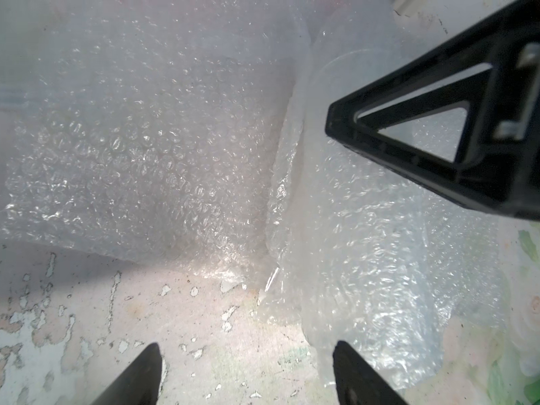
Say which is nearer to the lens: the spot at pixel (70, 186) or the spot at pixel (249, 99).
the spot at pixel (70, 186)
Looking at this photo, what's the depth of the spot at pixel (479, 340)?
11.6 inches
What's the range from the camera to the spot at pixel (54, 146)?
6.1 inches
